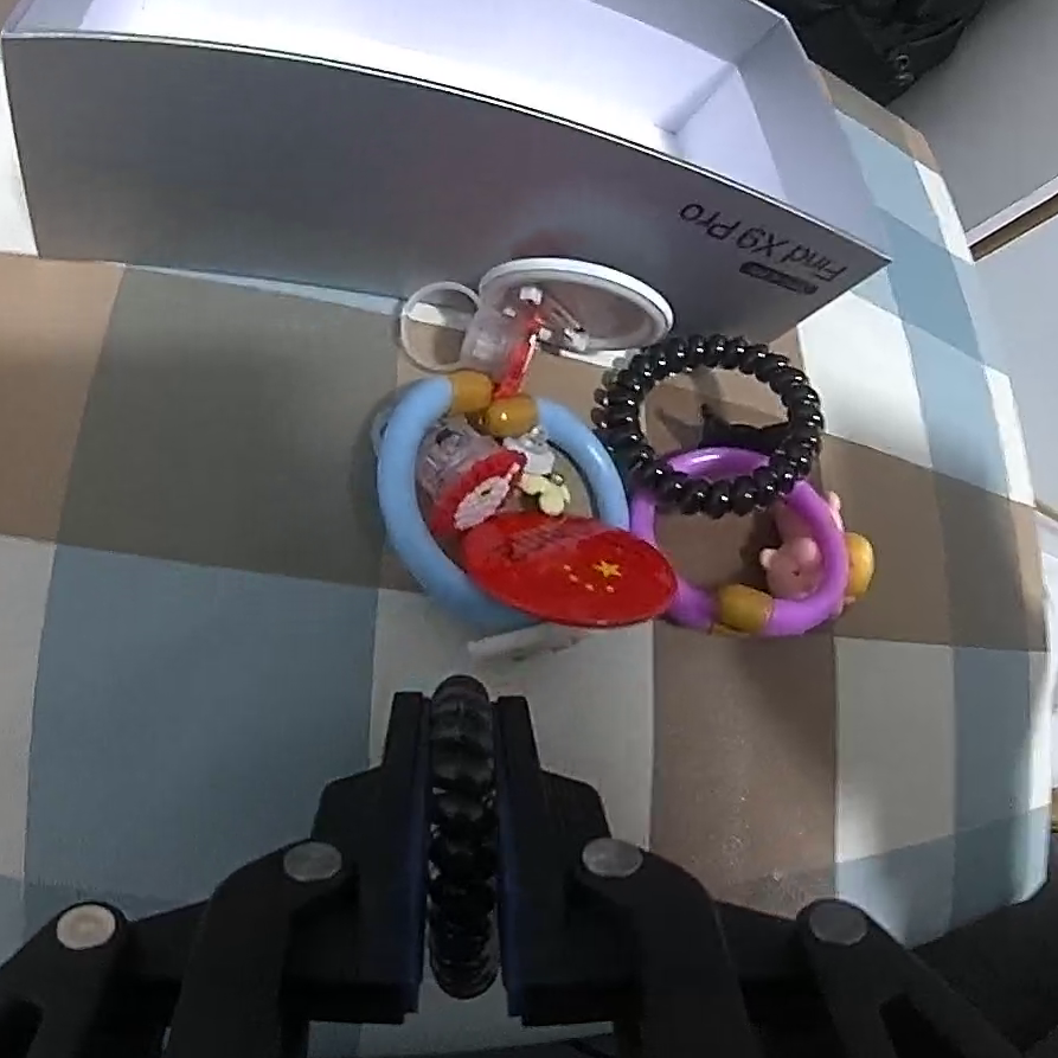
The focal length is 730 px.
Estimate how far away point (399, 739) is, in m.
0.100
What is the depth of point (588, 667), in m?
0.153
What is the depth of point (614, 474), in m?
0.160
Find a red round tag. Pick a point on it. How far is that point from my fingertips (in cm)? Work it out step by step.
Where the fingertips would meet: pixel (452, 733), depth ~ 13.1 cm
Red round tag: pixel (576, 571), depth ~ 13.0 cm
Ahead = object depth - fingertip depth = 13.0 - 13.1 = -0.1 cm
Right of the fingertips ~ 2.2 cm
Down from the fingertips ~ -3.0 cm
Distance = sqrt(ahead**2 + right**2 + down**2) = sqrt((-0.1)**2 + 2.2**2 + (-3.0)**2) = 3.7 cm
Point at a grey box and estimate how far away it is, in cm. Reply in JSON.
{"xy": [280, 58], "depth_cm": 9.1}
